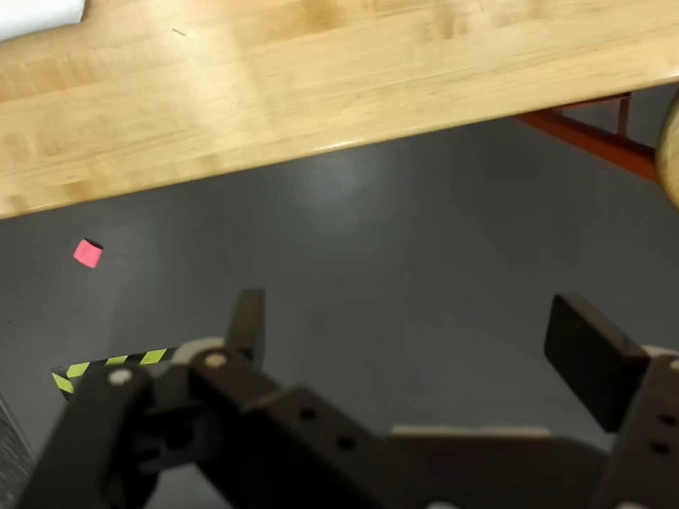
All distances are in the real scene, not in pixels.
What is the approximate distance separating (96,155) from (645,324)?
182.6cm

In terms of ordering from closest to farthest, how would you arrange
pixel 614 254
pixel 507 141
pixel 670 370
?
pixel 670 370
pixel 507 141
pixel 614 254

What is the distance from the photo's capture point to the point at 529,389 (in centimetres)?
188.2

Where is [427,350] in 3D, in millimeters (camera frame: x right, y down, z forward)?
(297, 328, 1778)

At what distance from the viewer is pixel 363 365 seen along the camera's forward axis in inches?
70.73

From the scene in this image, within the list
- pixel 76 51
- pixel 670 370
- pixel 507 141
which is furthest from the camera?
pixel 507 141

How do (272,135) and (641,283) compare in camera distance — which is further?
(641,283)

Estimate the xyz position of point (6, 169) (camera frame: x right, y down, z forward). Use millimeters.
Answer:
(-296, -76, 448)

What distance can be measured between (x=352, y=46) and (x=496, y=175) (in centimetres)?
114.7

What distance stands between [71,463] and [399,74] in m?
0.41

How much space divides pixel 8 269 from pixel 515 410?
1.78 m

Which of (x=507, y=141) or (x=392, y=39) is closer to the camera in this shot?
(x=392, y=39)

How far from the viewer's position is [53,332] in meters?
1.66

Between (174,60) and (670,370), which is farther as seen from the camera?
(174,60)

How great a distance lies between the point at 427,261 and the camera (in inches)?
63.42

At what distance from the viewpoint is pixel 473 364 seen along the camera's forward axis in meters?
1.82

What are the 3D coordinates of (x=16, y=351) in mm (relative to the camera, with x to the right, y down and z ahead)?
(-1078, 325, 1682)

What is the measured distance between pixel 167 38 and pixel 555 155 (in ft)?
4.23

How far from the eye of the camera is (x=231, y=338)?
0.408 ft

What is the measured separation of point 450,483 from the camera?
0.250 ft

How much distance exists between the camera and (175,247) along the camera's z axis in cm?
153.7

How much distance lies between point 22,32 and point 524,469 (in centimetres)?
46.0

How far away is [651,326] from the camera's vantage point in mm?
1770
